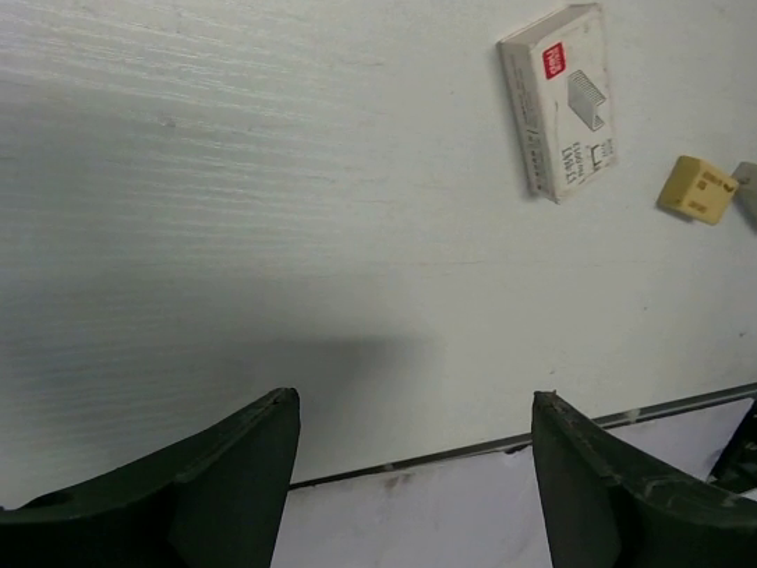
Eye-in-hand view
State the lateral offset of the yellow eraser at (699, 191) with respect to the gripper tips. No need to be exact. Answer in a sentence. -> The lateral shift required before the jaws line up with the yellow eraser at (699, 191) is 5 in right.
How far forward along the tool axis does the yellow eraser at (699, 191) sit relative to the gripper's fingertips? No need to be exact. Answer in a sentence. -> The gripper's remaining advance to be level with the yellow eraser at (699, 191) is 5 in.
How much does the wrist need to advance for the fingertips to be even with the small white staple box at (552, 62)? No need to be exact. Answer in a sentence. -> For the fingertips to be even with the small white staple box, the arm must advance 4 in.
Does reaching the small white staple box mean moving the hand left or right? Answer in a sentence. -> From the hand's current position, the small white staple box is to the right.
